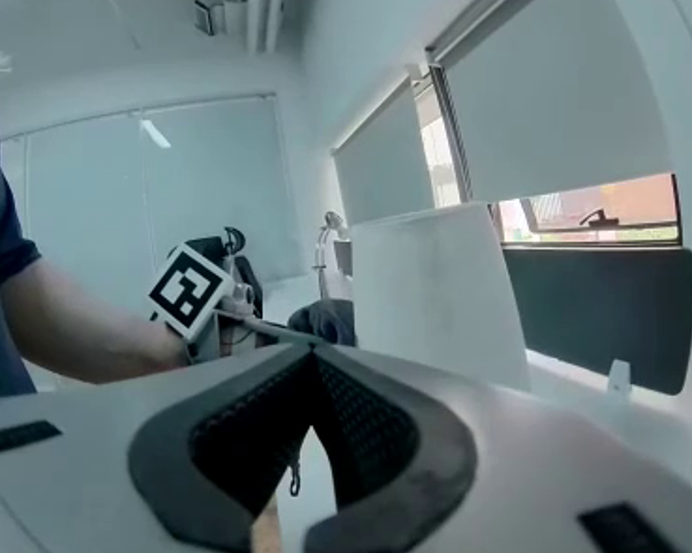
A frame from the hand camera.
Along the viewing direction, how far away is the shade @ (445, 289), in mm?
approximately 184mm
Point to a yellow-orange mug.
yellow-orange mug not found
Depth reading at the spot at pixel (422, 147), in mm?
approximately 1144mm
